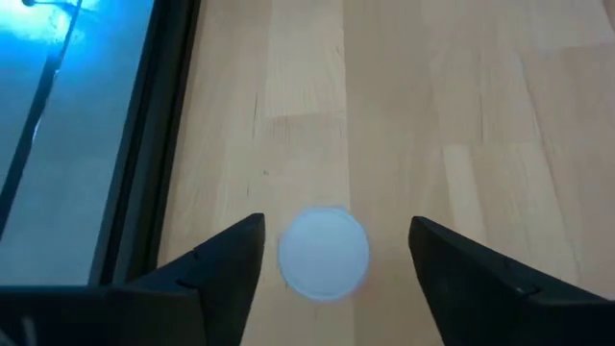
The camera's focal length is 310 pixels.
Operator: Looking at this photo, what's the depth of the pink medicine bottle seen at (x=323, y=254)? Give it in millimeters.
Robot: 84 mm
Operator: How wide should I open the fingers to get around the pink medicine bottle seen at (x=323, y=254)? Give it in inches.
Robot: 1.0 in
